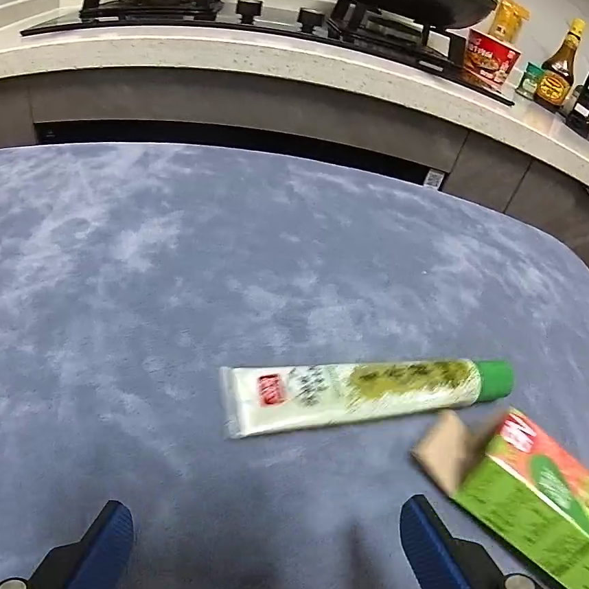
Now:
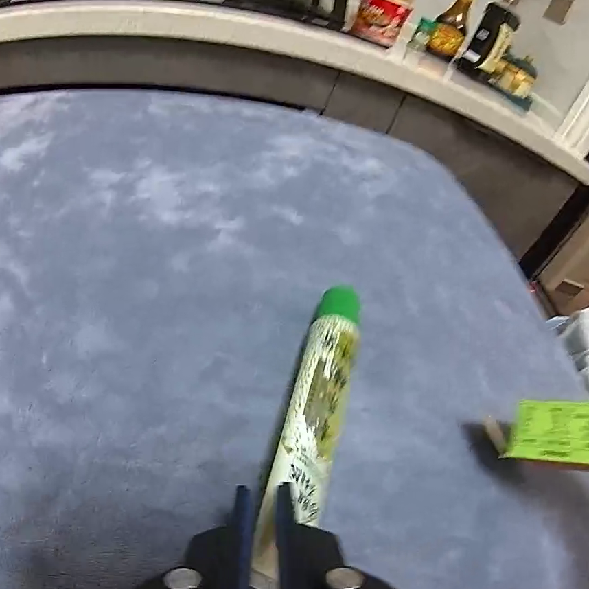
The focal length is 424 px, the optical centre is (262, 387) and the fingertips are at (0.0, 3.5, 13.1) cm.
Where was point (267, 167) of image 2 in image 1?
[445, 291]
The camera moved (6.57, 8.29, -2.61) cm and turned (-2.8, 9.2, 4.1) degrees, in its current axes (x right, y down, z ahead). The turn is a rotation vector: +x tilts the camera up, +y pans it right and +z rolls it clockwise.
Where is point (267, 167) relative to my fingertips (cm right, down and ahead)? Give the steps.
Match in image 1: (445, 291)
Lens distortion: too large to triangulate
Estimated depth ≈ 28.2 cm
Right of the camera ≈ 0.3 cm
Down from the camera ≈ -16.2 cm
From the fingertips = (right, down, depth) - fingertips = (0.3, -16.2, 28.2) - (0.0, 3.5, 13.1) = (0.3, -19.7, 15.1) cm
Between the fingers? no
